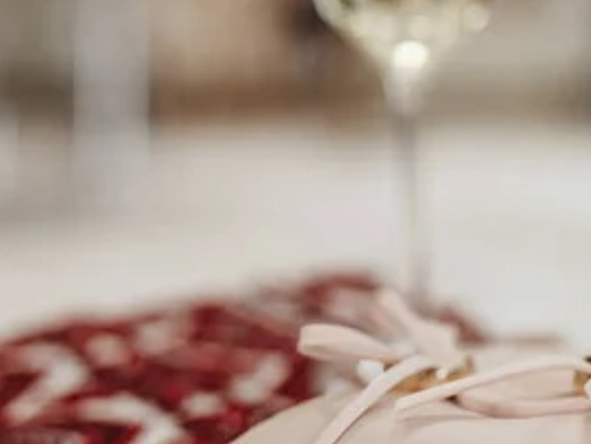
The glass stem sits 29.0 inches from the camera.
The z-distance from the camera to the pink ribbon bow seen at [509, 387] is 19.3 inches.
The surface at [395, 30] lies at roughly 27.7 inches from the camera.
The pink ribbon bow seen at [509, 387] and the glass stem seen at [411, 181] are 9.9 inches apart.
